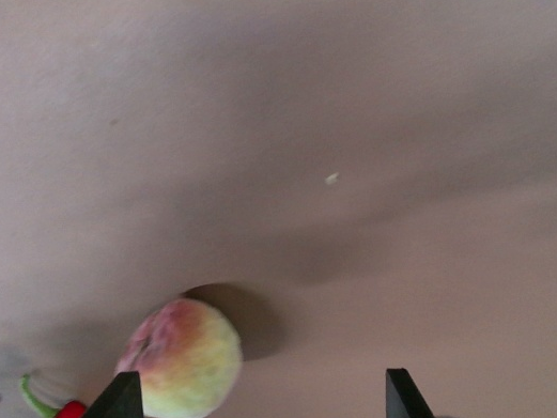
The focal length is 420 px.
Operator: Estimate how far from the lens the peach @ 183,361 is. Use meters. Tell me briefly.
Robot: The peach @ 183,361 has a depth from the camera of 0.245 meters.
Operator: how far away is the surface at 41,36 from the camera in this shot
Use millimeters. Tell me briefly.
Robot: The z-distance from the camera to the surface at 41,36 is 215 millimeters.
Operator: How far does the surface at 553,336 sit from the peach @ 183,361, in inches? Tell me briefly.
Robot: The distance separating the peach @ 183,361 and the surface at 553,336 is roughly 8.6 inches.
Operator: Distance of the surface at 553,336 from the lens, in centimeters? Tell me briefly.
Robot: The surface at 553,336 appears at a camera distance of 23.2 centimeters.
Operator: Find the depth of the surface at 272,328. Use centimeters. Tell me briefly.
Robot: From the lens, the surface at 272,328 is about 28.2 centimeters away.
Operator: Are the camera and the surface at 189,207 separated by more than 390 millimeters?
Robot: No.
